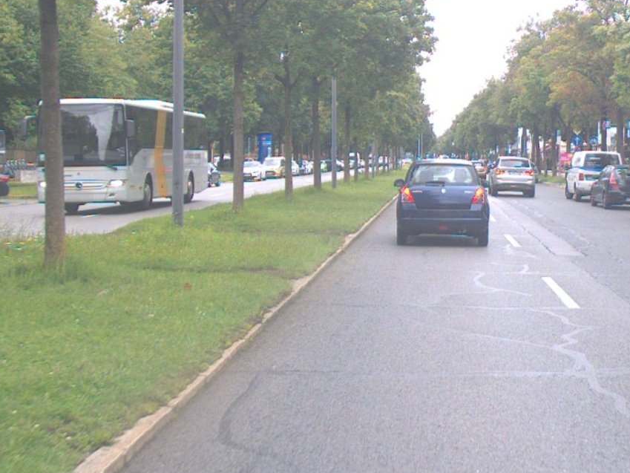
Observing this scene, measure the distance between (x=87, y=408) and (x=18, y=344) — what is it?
251cm

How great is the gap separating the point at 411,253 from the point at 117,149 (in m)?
21.1

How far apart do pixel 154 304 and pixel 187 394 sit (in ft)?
11.1

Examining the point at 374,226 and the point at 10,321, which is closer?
the point at 10,321

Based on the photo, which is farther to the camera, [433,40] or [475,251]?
[433,40]

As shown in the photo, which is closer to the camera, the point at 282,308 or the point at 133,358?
the point at 133,358

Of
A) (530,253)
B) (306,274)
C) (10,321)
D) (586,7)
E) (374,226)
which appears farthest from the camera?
(586,7)

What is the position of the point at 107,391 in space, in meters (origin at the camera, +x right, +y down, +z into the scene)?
(-1.18, 0.84, 7.15)

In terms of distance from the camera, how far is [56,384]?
23.9ft

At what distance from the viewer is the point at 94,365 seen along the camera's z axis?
7898mm

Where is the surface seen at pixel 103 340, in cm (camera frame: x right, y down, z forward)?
(-151, 71, 898)

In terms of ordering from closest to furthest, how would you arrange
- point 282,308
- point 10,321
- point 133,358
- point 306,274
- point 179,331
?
1. point 133,358
2. point 179,331
3. point 10,321
4. point 282,308
5. point 306,274

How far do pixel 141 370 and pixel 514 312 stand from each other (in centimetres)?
535

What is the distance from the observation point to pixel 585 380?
27.7 feet

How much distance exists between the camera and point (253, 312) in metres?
11.0

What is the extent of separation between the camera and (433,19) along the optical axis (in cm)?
3938

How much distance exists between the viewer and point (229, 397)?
26.3ft

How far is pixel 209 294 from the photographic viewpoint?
38.0ft

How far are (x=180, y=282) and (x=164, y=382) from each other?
4.73 metres

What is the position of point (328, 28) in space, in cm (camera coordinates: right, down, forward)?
(35, -529, 3196)

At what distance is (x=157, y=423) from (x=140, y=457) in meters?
0.56

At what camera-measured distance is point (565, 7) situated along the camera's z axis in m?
51.6

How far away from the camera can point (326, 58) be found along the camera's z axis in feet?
120
